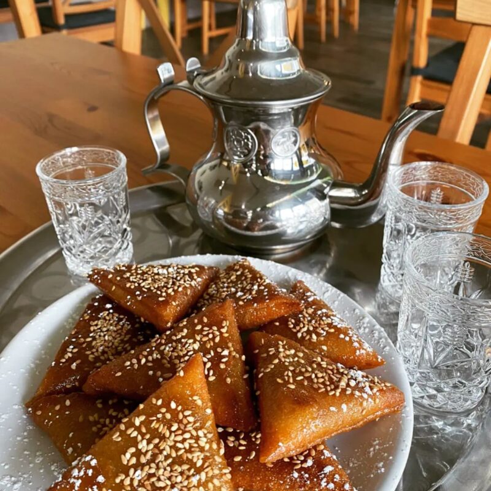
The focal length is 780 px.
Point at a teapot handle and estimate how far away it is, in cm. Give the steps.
Pixel: (158, 123)
Edge pixels: (164, 172), (166, 62)
Size in the image = √((166 - 164)² + (172 - 62)²) = 110 px
Actual size ≈ 7.3 cm
Depth = focal length · actual size / size in the image = 780 · 7.3 / 110 = 51.8 cm
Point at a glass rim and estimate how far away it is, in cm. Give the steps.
Pixel: (437, 205)
Edge pixels: (388, 180), (488, 193)
Size in the image = √((488 - 388)² + (193 - 180)²) = 101 px
Actual size ≈ 5.9 cm
Depth = focal length · actual size / size in the image = 780 · 5.9 / 101 = 45.6 cm
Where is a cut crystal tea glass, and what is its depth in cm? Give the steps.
Pixel: (425, 212)
Edge pixels: (378, 294), (460, 167)
Size in the image = √((460 - 378)² + (294 - 167)²) = 151 px
Actual size ≈ 9.2 cm
Depth = focal length · actual size / size in the image = 780 · 9.2 / 151 = 47.5 cm
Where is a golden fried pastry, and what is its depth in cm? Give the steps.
Pixel: (177, 354)
Edge pixels: (88, 377), (244, 364)
Size in the image = √((244 - 88)² + (377 - 364)²) = 157 px
Actual size ≈ 7.8 cm
Depth = focal length · actual size / size in the image = 780 · 7.8 / 157 = 38.8 cm
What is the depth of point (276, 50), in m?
0.454
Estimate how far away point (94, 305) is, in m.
0.439
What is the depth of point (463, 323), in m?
0.394
